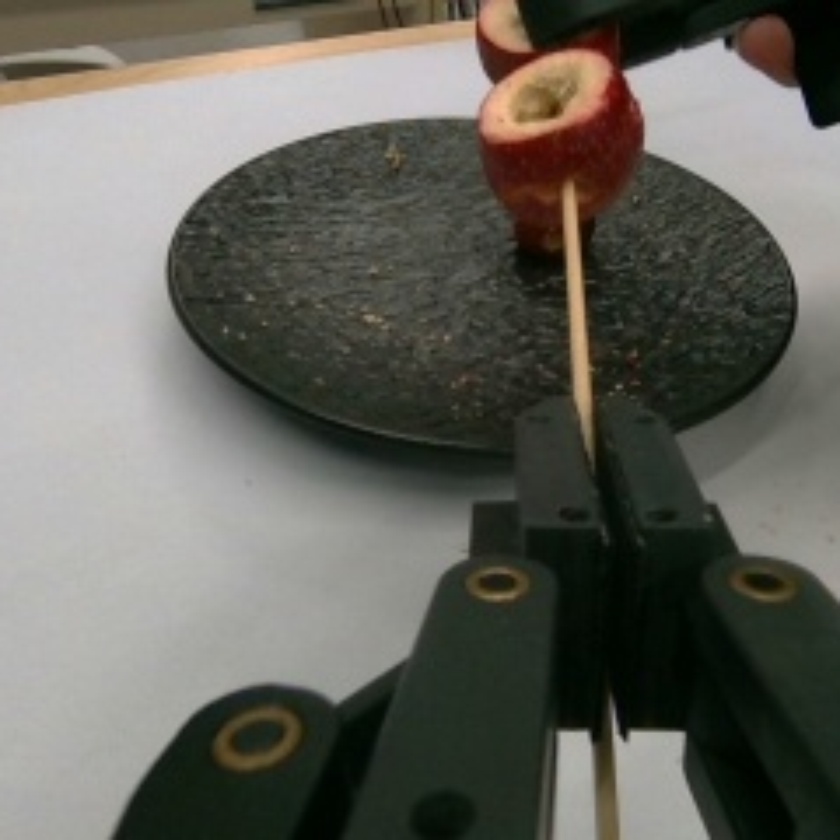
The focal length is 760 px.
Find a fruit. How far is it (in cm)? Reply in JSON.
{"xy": [561, 131], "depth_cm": 15.0}
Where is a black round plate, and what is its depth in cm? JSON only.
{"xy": [362, 295], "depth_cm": 25.4}
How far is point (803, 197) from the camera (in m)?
0.358
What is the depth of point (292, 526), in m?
0.194
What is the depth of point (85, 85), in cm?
39.6
